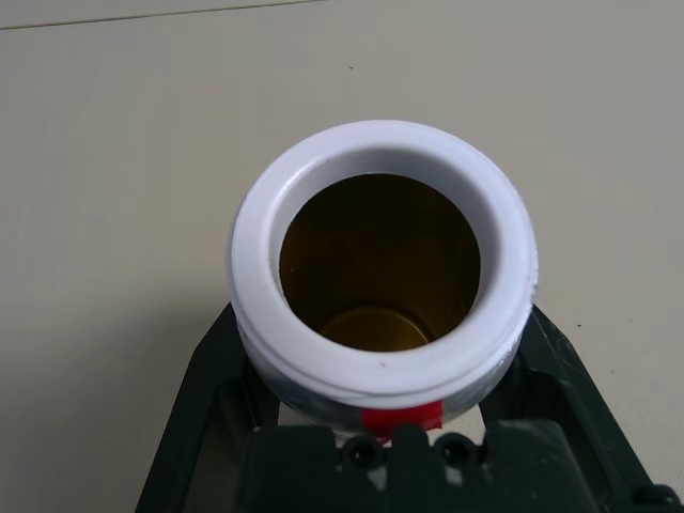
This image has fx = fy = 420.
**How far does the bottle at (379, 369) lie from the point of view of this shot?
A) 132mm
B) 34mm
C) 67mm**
C) 67mm

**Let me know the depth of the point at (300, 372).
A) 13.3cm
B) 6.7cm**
B) 6.7cm

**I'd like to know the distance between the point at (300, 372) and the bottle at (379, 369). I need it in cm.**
1.3cm

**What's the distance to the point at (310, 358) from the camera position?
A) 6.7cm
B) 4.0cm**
A) 6.7cm

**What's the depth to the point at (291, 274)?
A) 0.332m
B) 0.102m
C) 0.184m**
B) 0.102m

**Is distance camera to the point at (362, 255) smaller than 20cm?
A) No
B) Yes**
B) Yes

